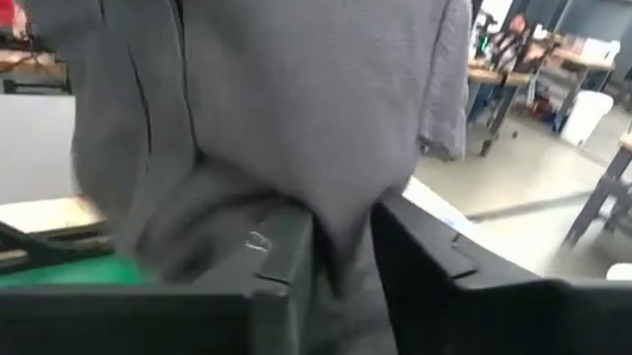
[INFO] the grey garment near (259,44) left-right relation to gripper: left
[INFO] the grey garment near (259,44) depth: 9.8 centimetres
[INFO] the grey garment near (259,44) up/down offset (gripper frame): 4.4 centimetres up
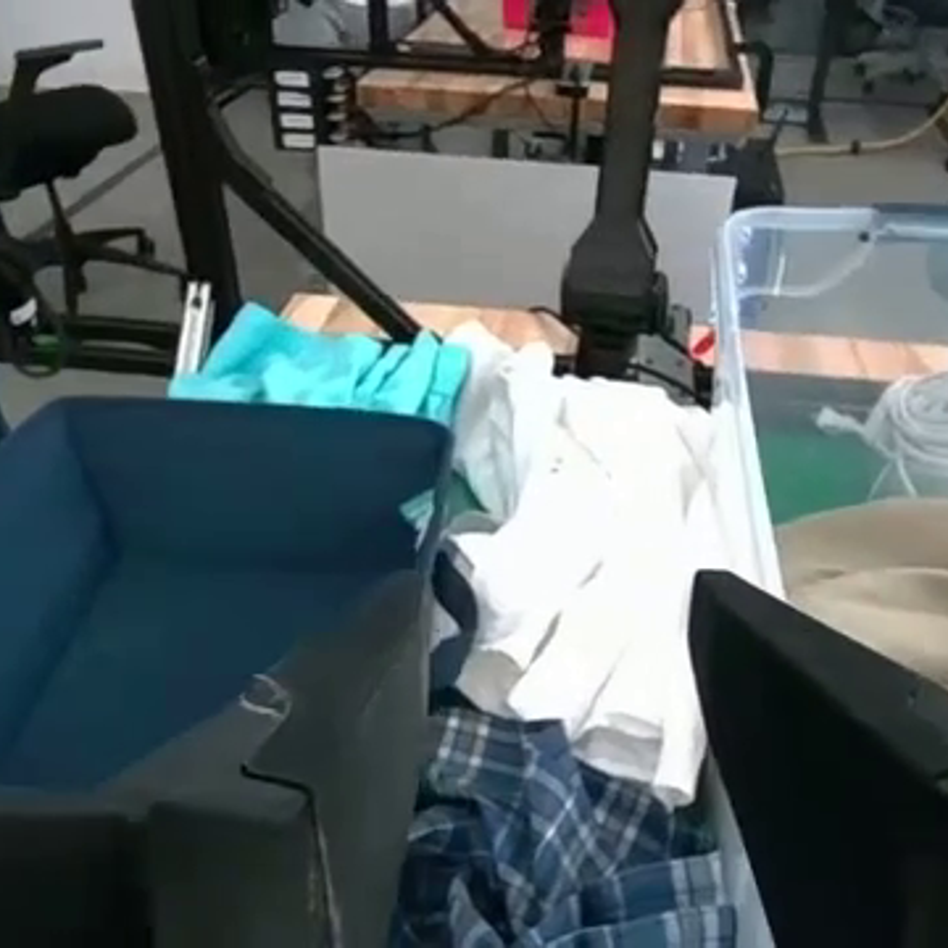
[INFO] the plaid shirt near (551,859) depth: 37.0 centimetres
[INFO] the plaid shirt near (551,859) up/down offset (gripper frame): 23.2 centimetres down
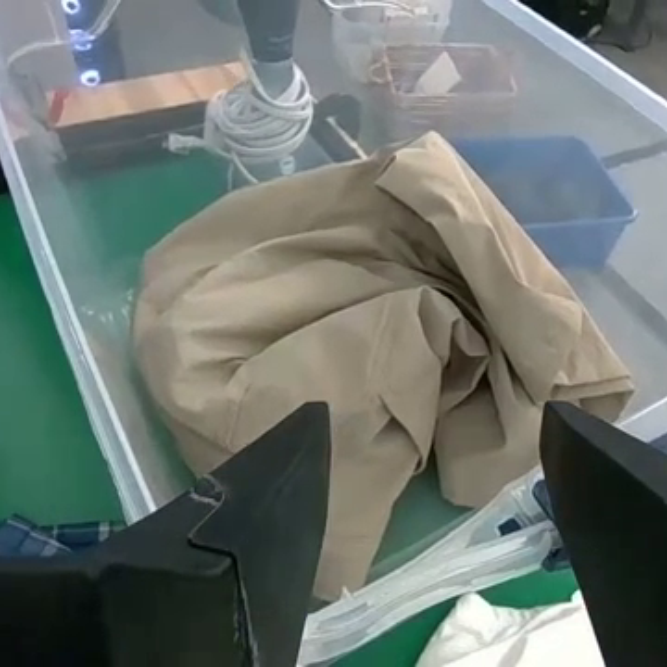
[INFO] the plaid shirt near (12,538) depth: 33.7 centimetres
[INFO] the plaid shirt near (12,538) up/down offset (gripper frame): 17.2 centimetres down
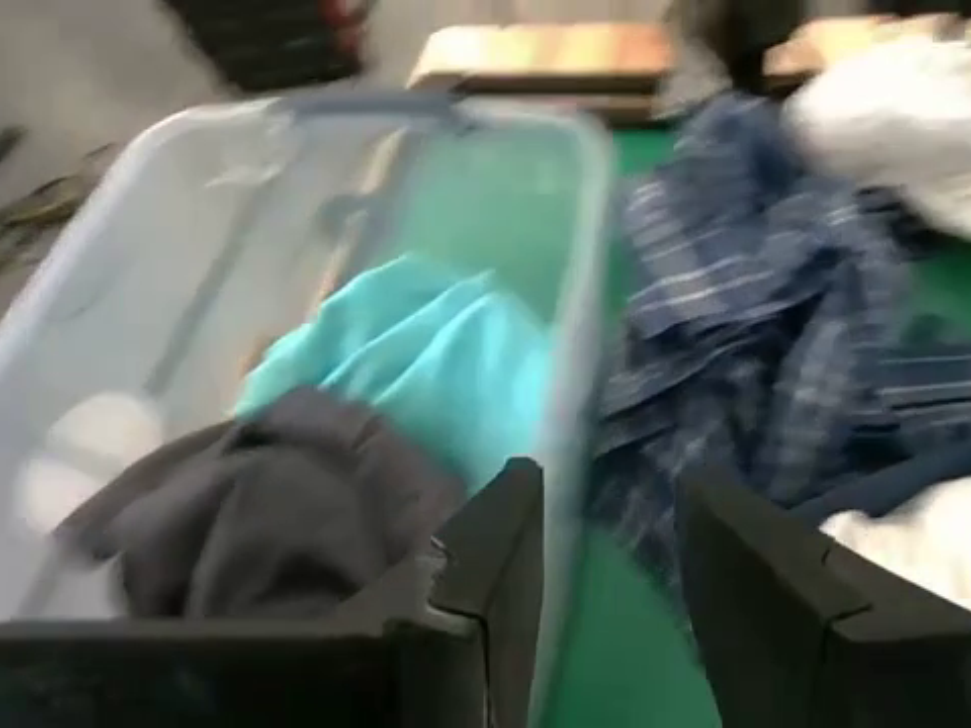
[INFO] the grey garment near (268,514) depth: 30.8 centimetres
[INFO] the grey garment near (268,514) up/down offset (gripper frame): 11.4 centimetres down
